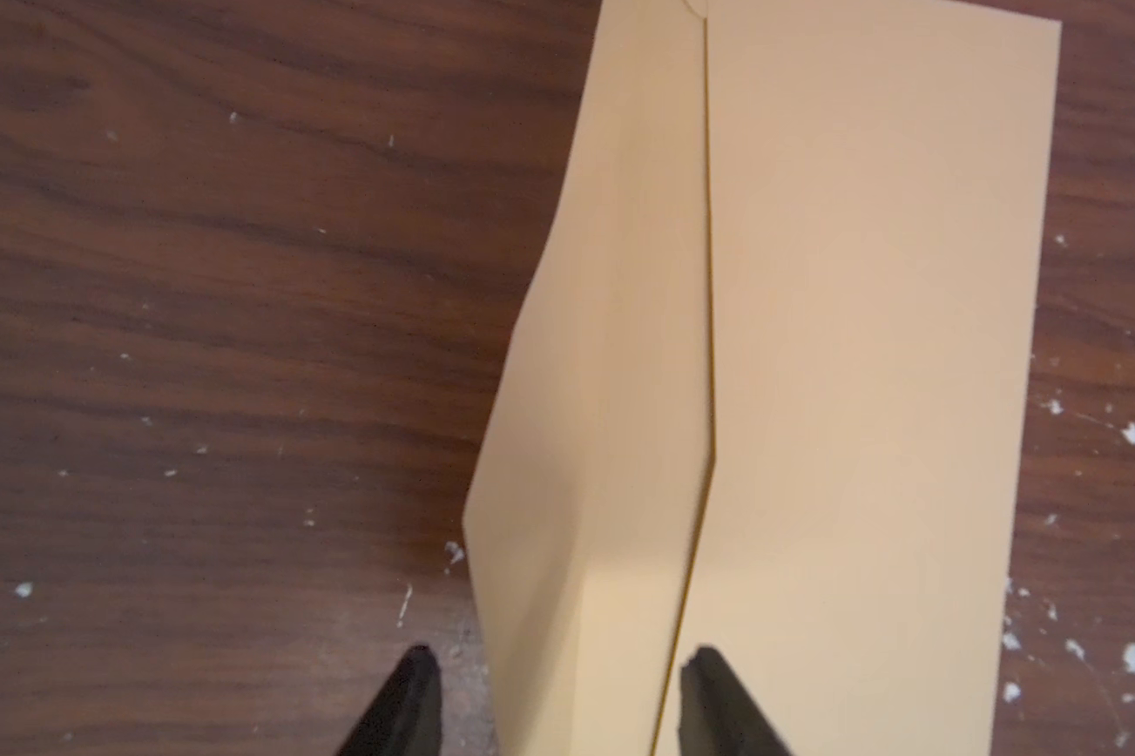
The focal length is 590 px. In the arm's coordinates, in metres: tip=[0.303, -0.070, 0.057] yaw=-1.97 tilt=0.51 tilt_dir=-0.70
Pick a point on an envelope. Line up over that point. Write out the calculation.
Envelope: pixel (748, 474)
Spot straight below the gripper: (526, 535)
Gap right in the image ≈ 0.053 m
Gap up in the image ≈ 0.011 m
Image right, in the arm's axes = (cos(yaw), sin(yaw)) = (cos(-1.97), sin(-1.97)) = (-0.389, -0.921)
Image up, in the arm's axes = (-sin(yaw), cos(yaw)) = (0.921, -0.389)
Move = gap right · image right + gap up · image up = 0.053 · (-0.389, -0.921) + 0.011 · (0.921, -0.389) = (-0.010, -0.053) m
New position = tip + move = (0.303, -0.070) + (-0.010, -0.053) = (0.293, -0.123) m
Length of the move = √((-0.010)² + (-0.053)²) = 0.054 m
Lined up already (within 0.02 m)? 0.054 ≥ 0.02, so no
